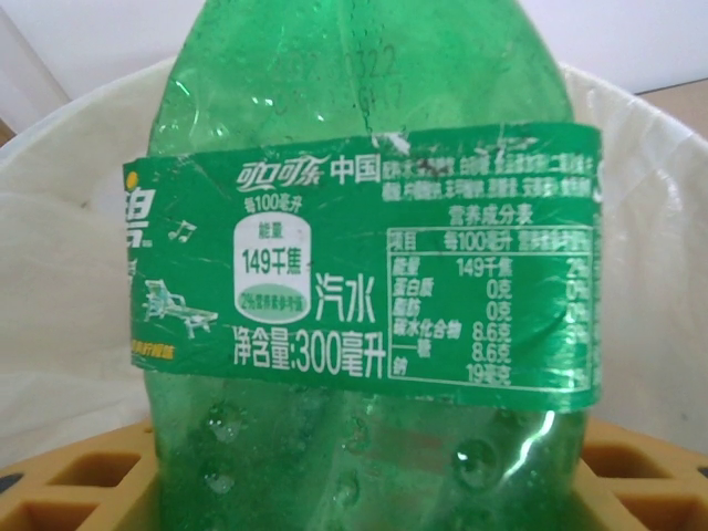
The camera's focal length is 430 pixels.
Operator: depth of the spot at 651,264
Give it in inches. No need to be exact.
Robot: 6 in.
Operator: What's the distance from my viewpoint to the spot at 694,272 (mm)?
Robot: 146 mm.
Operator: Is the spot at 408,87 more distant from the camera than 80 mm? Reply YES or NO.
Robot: NO.
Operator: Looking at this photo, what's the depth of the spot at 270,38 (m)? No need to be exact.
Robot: 0.07 m.
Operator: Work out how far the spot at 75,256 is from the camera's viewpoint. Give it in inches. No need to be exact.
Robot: 6 in.
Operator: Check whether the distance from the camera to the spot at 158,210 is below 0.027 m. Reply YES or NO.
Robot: NO.
